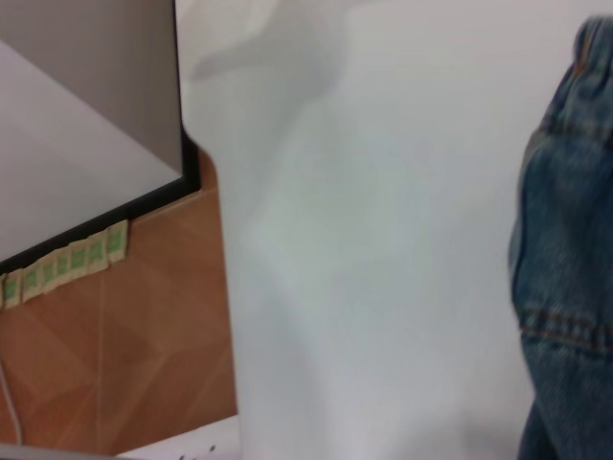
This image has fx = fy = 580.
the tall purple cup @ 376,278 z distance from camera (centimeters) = Not in this picture.
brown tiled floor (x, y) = 125,327
